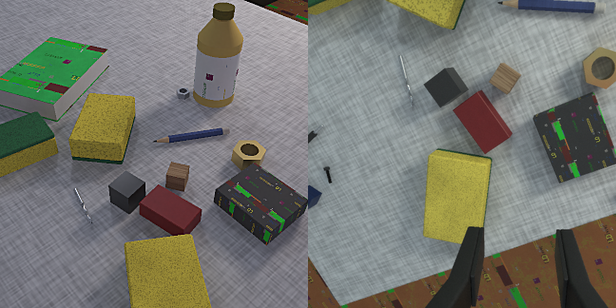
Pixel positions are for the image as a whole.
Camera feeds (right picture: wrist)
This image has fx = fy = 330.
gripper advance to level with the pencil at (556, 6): 0.269m
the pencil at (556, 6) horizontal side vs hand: right
